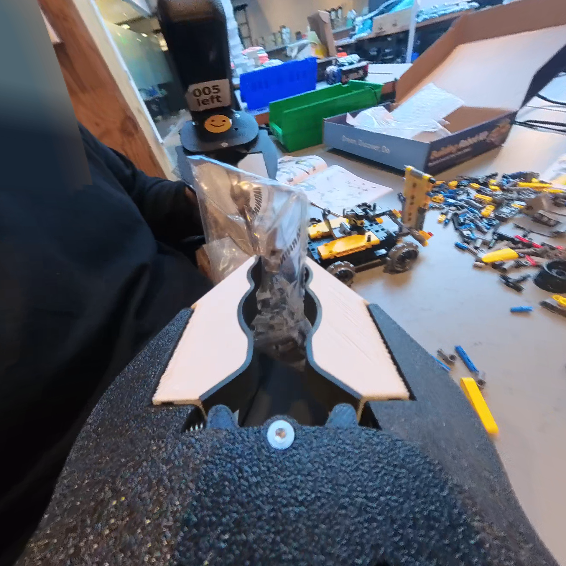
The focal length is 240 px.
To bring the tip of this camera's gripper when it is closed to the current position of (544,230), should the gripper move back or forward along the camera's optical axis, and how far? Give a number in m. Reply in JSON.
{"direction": "forward", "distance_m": 0.146}

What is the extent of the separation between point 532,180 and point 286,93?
84.1cm

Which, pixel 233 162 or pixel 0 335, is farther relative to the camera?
pixel 233 162

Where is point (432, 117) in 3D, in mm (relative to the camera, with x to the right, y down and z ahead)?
(341, -376, 541)

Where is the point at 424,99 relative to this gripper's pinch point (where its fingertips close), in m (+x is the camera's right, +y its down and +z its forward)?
(0.340, -0.425, 0.415)

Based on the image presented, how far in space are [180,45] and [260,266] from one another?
6.90 inches

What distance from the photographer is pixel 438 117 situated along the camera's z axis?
536mm

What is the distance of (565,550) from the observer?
13.1 cm

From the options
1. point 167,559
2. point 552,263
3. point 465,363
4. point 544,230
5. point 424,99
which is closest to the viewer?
point 167,559

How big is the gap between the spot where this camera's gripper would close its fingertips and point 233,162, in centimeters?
13.7

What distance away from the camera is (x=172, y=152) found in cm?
403.2

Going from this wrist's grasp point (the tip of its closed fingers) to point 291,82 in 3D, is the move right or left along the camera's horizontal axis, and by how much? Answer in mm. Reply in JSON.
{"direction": "right", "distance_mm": 33}

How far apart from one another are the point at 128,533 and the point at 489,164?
2.058ft

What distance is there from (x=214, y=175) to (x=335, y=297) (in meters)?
0.118

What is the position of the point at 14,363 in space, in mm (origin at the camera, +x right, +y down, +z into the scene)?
(-175, 52, 155)

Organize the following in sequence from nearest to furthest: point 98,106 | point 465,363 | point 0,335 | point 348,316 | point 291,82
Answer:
1. point 348,316
2. point 0,335
3. point 465,363
4. point 98,106
5. point 291,82

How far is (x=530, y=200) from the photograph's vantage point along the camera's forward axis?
311 mm

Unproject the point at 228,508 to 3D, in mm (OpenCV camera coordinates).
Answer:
(-10, 39, 42)

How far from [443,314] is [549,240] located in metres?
0.181

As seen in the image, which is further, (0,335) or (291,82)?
(291,82)

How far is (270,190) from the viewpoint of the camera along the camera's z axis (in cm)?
12.8

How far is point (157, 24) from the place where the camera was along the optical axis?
4934 millimetres

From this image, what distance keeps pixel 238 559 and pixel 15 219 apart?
265mm

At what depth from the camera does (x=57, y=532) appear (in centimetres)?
4.1

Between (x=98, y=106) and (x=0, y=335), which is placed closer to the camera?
(x=0, y=335)

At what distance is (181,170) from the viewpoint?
0.686 feet

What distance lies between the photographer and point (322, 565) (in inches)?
1.43
